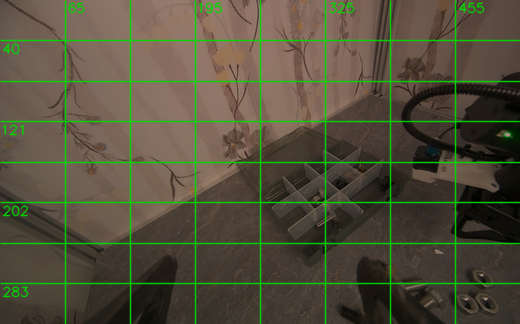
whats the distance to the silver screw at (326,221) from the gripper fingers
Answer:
13.8in.
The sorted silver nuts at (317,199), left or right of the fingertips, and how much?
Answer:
Right by 4.9in.
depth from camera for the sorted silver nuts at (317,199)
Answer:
16.6in.
